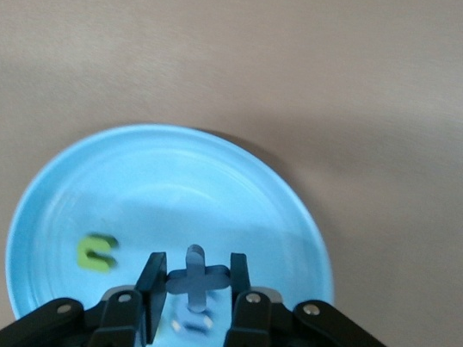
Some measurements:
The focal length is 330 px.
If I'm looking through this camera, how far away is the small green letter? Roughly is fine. 22 centimeters
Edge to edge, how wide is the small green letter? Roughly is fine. 2 centimeters
